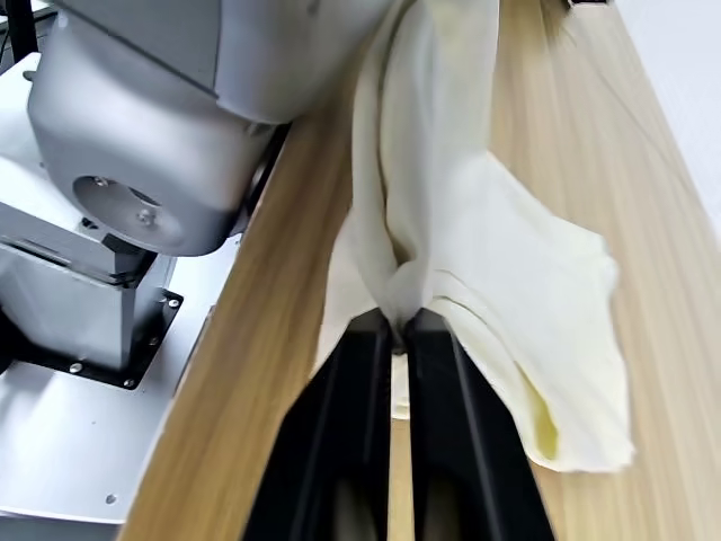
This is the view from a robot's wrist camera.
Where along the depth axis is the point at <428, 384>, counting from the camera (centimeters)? That's 6.5 centimeters.
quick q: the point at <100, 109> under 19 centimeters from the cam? yes
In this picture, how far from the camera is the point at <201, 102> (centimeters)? I'd estimate 14.1 centimeters.
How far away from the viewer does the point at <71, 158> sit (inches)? Somewhere near 6.0 inches.
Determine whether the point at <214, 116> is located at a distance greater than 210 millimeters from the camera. no
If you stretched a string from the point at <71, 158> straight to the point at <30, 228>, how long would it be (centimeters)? Roughly 10.0 centimeters.
